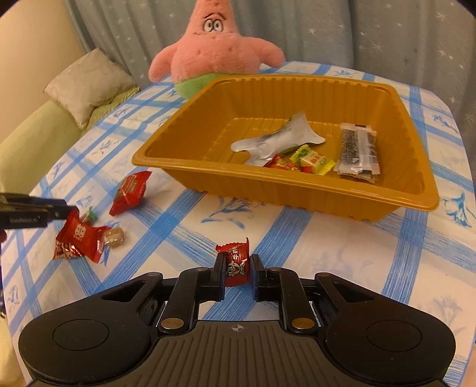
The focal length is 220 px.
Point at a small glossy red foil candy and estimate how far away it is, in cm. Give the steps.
Position in the image: (236, 263)
Edge pixels: (231, 243), (242, 285)
Apparent span = √((242 − 231)² + (285 − 243)²) = 43 px
True span ≈ 2.8 cm
Distance from the camera = focal length × true span / apparent span = 220 × 2.8 / 43 = 14.3 cm
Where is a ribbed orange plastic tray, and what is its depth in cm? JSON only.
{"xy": [312, 195], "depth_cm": 17.4}
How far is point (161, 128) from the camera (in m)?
0.24
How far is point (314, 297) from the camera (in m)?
0.08
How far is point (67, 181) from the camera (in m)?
0.36
